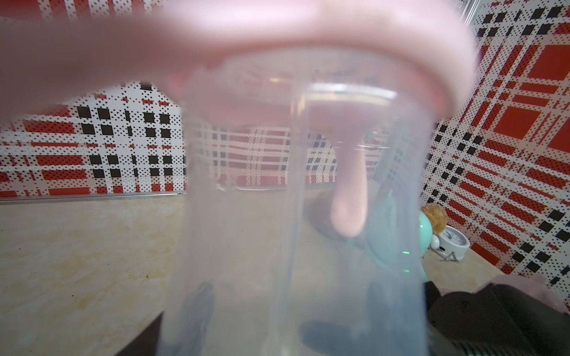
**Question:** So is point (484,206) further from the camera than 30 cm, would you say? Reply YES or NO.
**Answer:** YES.

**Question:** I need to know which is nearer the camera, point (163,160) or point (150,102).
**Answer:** Point (150,102).

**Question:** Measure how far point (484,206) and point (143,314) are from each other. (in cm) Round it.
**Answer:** 88 cm.

